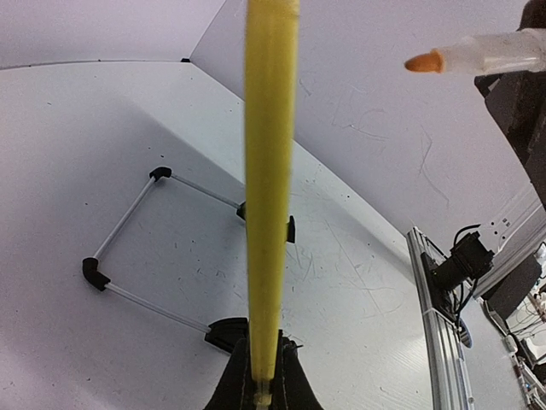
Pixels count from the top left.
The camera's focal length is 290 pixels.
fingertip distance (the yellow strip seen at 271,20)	9.7 cm
